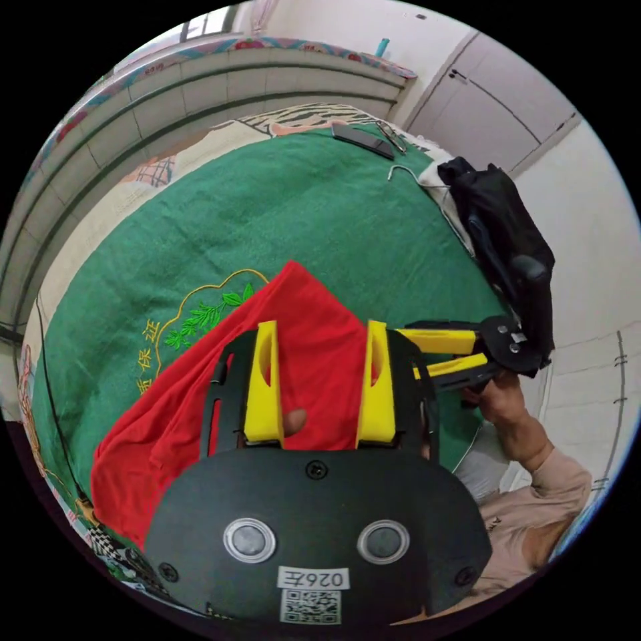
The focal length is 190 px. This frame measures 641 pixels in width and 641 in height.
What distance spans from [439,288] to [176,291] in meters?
0.42

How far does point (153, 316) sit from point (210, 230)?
0.14m

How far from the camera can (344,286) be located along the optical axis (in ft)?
0.83

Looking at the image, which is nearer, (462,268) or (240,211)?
(240,211)

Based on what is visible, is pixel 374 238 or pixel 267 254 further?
pixel 374 238

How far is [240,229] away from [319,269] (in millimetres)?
130

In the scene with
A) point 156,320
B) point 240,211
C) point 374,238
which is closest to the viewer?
point 156,320

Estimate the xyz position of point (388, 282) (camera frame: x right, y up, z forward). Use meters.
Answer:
(0.101, 0.068, 0.273)

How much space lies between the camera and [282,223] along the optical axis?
0.820 ft

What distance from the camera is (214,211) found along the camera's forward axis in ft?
0.73

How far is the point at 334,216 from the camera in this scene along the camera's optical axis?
274 millimetres

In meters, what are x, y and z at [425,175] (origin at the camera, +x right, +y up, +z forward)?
(0.263, 0.384, 0.344)

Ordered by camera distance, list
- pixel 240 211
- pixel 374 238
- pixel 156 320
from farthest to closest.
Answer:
1. pixel 374 238
2. pixel 240 211
3. pixel 156 320

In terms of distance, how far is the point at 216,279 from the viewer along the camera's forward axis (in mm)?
215

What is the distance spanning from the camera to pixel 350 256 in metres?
0.27

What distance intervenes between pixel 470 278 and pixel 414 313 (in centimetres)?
21.7

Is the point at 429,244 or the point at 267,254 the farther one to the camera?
the point at 429,244

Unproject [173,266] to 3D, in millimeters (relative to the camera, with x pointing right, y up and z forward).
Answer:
(-202, 82, 201)

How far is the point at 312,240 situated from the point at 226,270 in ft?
0.42

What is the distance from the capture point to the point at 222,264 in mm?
220

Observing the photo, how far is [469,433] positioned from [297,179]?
0.57m

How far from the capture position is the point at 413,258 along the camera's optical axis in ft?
0.98

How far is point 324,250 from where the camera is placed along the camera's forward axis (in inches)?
10.08
